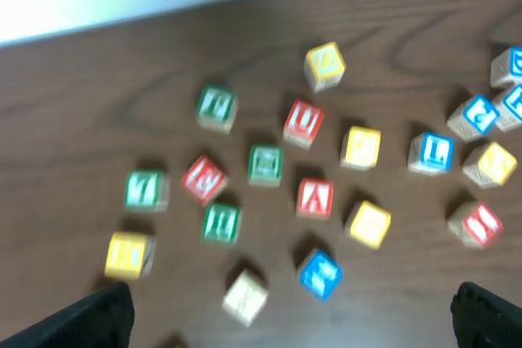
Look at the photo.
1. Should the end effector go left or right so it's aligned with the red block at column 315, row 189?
right
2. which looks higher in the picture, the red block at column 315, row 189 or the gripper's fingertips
the red block at column 315, row 189
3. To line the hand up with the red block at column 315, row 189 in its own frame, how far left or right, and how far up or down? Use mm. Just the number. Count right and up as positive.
[+24, -66]
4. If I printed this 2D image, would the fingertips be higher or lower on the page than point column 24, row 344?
higher
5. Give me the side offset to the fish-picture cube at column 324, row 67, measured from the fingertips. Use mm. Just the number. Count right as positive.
+34
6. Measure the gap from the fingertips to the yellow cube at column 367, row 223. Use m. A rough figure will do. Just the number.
0.22
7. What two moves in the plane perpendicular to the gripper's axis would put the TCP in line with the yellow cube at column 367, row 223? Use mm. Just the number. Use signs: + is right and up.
[+72, -94]
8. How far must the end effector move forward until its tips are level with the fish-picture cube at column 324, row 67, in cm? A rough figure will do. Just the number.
27
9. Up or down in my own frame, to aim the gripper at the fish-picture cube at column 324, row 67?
up
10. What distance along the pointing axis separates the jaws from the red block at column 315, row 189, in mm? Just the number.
202
